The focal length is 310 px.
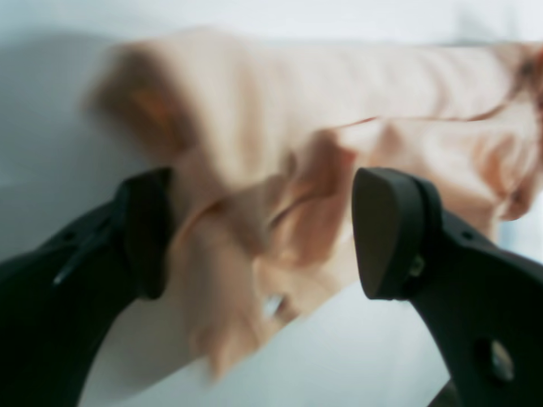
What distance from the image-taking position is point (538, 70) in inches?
11.00

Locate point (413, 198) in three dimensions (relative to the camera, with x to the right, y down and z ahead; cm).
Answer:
(3.6, -0.1, 7.7)

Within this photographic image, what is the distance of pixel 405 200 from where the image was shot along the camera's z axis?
7.6cm

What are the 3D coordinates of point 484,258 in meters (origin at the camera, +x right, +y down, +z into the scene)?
(0.045, 0.012, 0.064)

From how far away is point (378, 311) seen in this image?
195 mm

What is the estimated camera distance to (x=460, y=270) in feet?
0.23

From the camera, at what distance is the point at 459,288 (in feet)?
0.23

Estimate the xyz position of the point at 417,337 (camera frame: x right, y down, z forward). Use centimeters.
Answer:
(11.0, 10.1, 22.8)

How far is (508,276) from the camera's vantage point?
0.195 feet

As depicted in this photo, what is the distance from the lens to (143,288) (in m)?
0.08

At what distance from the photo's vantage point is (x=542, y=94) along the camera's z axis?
28.1 centimetres

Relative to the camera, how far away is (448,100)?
0.682ft
